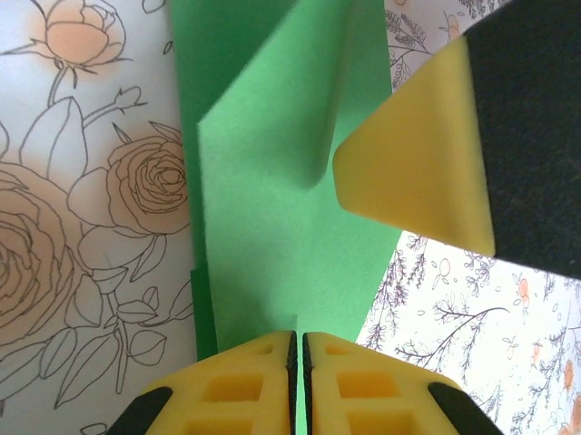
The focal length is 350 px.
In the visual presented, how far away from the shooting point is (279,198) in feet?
0.323

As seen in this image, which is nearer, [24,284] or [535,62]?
[535,62]

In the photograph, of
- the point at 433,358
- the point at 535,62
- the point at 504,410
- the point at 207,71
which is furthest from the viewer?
the point at 504,410

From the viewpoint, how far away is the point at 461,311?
180 mm

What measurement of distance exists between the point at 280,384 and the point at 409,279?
0.106 metres

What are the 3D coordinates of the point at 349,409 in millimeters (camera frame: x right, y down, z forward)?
(9, 31, 57)

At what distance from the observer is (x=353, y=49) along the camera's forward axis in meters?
0.131

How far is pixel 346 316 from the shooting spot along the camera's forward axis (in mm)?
125

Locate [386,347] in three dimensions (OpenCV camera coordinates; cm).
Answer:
(3.8, 5.3, 14.5)

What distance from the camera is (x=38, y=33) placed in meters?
0.079

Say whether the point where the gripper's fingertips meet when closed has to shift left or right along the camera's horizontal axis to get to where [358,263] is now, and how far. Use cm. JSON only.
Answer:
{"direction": "right", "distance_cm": 2.1}

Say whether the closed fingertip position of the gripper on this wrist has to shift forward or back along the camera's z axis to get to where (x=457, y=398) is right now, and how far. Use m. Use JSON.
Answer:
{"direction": "back", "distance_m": 0.035}

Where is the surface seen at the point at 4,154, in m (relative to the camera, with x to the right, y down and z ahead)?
(-0.061, -0.014, 0.074)

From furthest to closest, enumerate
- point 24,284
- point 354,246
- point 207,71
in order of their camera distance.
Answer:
1. point 354,246
2. point 207,71
3. point 24,284

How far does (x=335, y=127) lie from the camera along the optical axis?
0.368ft

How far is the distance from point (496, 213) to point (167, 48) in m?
0.090

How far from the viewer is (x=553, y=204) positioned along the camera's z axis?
5.2 cm

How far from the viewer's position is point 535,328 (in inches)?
9.26

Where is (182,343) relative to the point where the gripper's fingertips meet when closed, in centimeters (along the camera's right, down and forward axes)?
(-3.2, -0.1, 0.1)

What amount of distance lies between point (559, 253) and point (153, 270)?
8.6cm

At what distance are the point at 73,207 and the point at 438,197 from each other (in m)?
0.079

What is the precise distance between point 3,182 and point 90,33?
4.1cm

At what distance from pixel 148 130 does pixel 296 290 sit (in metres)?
0.061

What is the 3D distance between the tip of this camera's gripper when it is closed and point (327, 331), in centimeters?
2.8

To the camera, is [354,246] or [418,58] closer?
[354,246]

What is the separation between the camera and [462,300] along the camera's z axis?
0.595 feet

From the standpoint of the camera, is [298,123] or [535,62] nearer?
[535,62]
